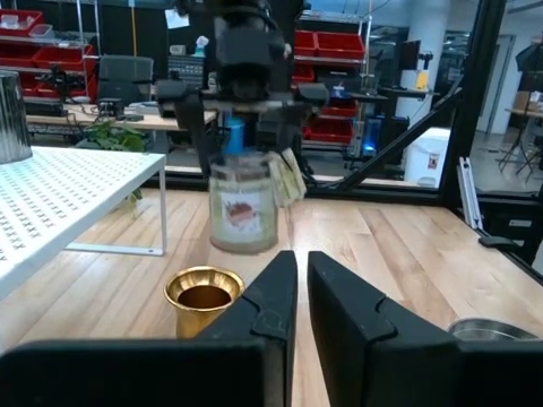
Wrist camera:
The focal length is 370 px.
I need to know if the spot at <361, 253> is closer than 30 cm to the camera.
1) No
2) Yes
1
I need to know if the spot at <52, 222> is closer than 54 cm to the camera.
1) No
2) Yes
2
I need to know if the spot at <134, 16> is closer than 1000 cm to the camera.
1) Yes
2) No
1
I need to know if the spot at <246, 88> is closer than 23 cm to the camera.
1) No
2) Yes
1
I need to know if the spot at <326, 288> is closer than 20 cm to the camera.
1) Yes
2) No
1
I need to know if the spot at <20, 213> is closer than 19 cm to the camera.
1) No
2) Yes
1
